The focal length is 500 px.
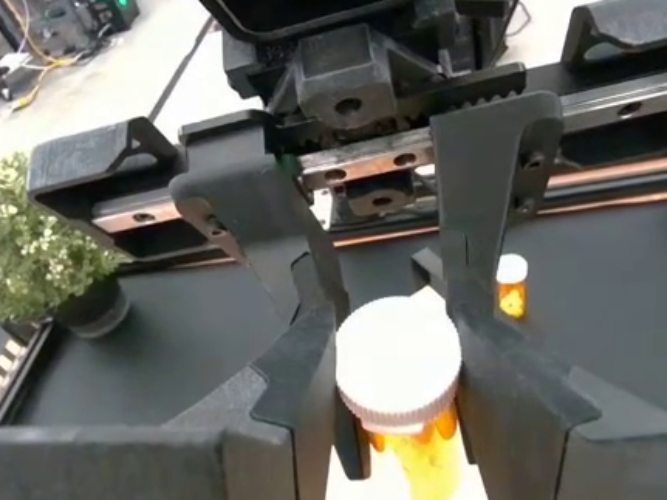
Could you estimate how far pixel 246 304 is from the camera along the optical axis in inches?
21.75

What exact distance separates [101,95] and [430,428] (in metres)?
3.709

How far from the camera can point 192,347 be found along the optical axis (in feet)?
1.740

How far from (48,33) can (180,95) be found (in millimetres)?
1774

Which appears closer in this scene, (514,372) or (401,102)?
(514,372)

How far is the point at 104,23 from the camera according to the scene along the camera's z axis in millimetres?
4017

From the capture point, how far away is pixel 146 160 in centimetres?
15.1

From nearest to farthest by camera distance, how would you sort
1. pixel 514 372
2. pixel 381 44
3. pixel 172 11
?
pixel 514 372 < pixel 381 44 < pixel 172 11

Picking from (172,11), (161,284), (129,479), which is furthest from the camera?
(172,11)

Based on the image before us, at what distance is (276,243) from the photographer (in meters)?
0.126

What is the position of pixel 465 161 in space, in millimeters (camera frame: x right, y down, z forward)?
(31, -20, 115)

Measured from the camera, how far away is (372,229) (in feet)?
1.859

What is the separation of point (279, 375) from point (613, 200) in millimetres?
531

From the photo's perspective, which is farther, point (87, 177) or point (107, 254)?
point (107, 254)

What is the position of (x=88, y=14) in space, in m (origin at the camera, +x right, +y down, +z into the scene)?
(-1.904, -1.835, 3.934)

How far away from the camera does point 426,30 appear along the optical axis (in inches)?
4.86

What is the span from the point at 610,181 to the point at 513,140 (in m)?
0.465

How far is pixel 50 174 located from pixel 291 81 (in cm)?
6.9

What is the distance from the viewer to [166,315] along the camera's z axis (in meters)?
0.575

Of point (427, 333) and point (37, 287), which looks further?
point (37, 287)

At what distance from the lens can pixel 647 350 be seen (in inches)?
15.41

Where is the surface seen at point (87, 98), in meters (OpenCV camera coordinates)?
(-1.627, -1.005, 3.355)

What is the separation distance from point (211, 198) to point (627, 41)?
10.4cm
